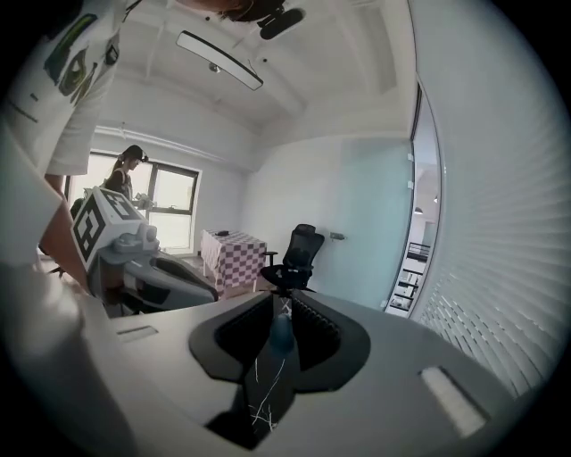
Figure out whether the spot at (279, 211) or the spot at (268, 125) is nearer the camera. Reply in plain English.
Out of the spot at (268, 125) and the spot at (279, 211), closest to the camera is the spot at (279, 211).
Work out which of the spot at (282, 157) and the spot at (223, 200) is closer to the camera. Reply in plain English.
Of the spot at (282, 157) and the spot at (223, 200), the camera is closer to the spot at (282, 157).
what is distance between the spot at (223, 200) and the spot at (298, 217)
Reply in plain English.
In the real scene, the spot at (223, 200) and the spot at (298, 217) are separated by 1.84 m, point to point.
